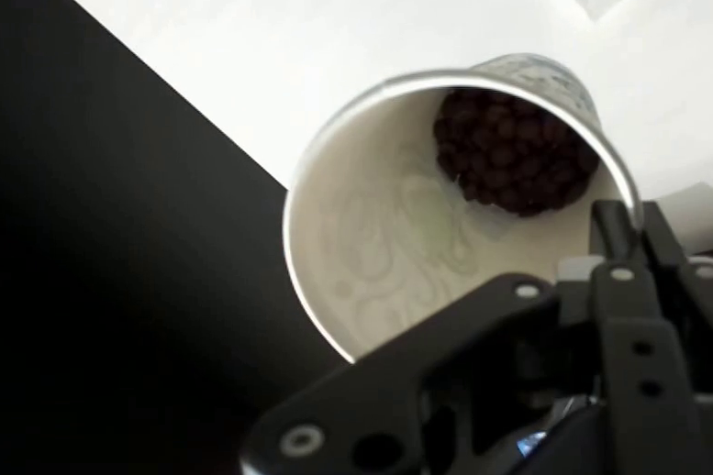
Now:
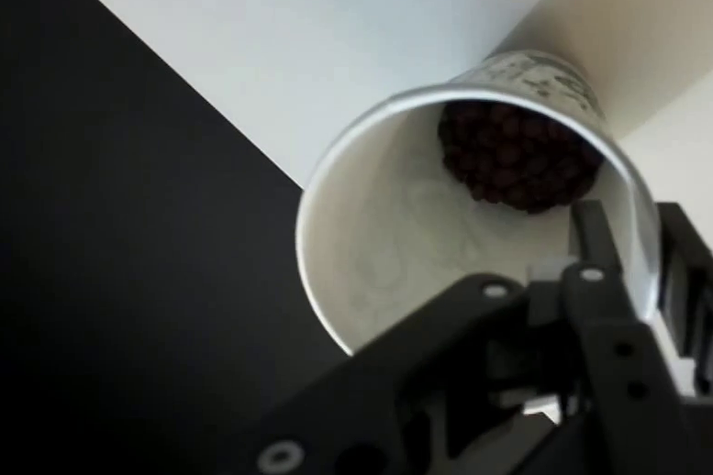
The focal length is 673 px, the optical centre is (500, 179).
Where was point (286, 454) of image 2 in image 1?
on the gripper
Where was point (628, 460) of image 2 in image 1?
on the gripper
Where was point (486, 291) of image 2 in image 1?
on the gripper
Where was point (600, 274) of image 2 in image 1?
on the gripper
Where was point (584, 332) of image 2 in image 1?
on the gripper
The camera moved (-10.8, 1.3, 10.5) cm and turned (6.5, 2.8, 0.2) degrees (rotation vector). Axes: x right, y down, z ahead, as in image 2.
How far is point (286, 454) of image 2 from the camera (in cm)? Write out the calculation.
In image 1: it moves with the camera, so can't triangulate
Estimated depth ≈ 8.3 cm
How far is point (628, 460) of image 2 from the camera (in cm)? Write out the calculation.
In image 1: it moves with the camera, so can't triangulate
Estimated depth ≈ 7.3 cm
